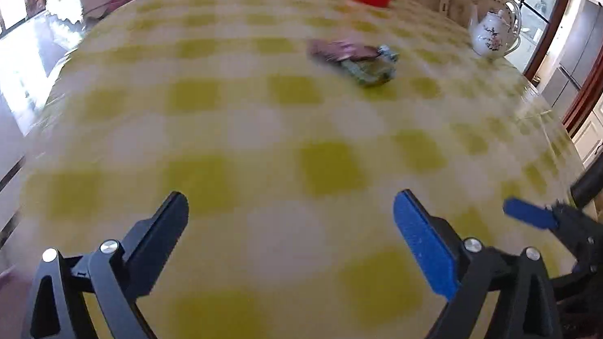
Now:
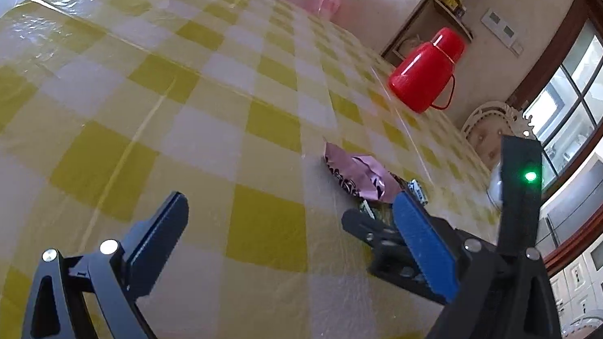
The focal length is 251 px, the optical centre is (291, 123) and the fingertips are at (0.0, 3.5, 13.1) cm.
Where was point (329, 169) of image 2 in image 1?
[317, 52]
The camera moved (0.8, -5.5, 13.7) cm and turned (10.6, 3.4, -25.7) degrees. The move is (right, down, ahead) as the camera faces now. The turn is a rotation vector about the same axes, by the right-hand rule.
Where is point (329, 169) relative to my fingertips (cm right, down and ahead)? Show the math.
Same point in image 1: (317, 52)
Lens distortion: small
Corrected for the turn = (317, 52) rotated by (-10.6, -3.4, 25.7) degrees = (319, 113)
Disparity in y = 113 − 169 = -56 px
Pixels from centre = 113 − 123 = -10 px
Depth = (focal length × move down − pixels from centre × move ahead) / disparity = (251 × (-5.5) − (-10) × 13.7) / (-56) = (-1380.5 − (-137)) / (-56) = -1243.5 / (-56) = 22.2 cm
Right of the camera = (x − centre x) × depth / focal length = (329 − 291) × 22.2 / 251 = 3.4 cm
Down from the camera = (y − centre y) × depth / focal length = (169 − 123) × 22.2 / 251 = 4.1 cm
Offset = (right, down, depth) − fingertips = (3.4, 4.1, 22.2) − (0.0, 3.5, 13.1) = (3.4, 0.6, 9.1) cm
Between the fingers? no
